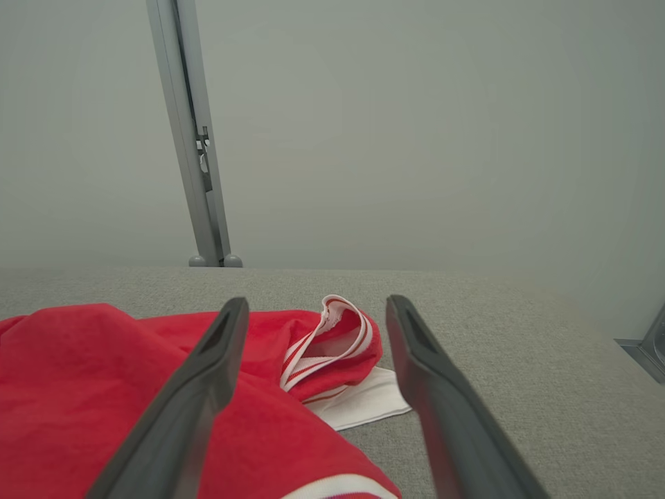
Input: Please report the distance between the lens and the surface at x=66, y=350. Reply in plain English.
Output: The surface at x=66, y=350 is at a depth of 21.5 centimeters.
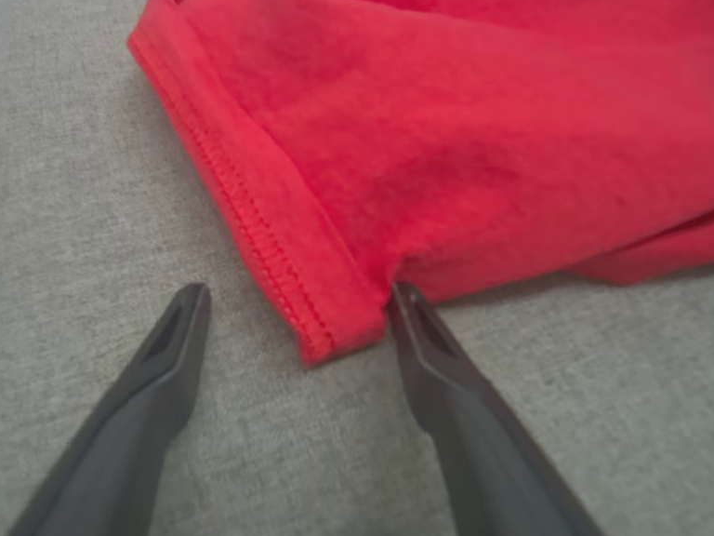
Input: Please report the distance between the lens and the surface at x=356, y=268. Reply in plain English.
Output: The surface at x=356, y=268 is at a depth of 10.3 centimeters.
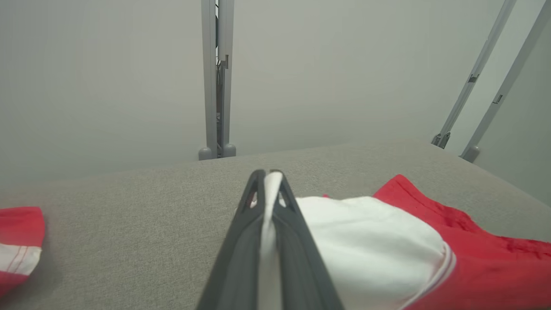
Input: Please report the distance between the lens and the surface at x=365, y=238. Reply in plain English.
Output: The surface at x=365, y=238 is at a depth of 11.4 centimeters.
